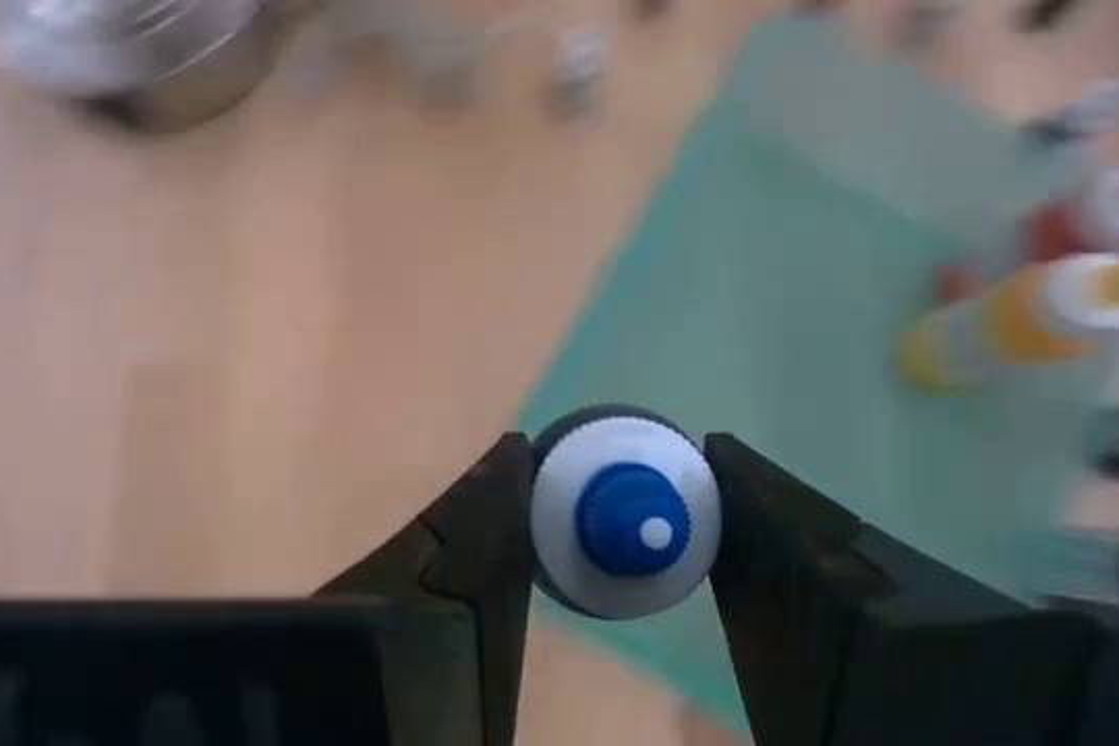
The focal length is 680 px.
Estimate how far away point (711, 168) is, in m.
0.336
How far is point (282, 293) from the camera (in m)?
0.310
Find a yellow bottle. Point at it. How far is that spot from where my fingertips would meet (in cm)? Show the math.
Where the fingertips would meet: pixel (615, 488), depth ~ 10.9 cm
Yellow bottle: pixel (1074, 301), depth ~ 22.7 cm
Forward = object depth - fingertip depth = 22.7 - 10.9 = 11.8 cm
Right of the fingertips ~ 16.7 cm
Down from the fingertips ~ -4.2 cm
Total distance = sqrt(forward**2 + right**2 + down**2) = sqrt(11.8**2 + 16.7**2 + (-4.2)**2) = 20.9 cm
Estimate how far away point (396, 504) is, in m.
0.290
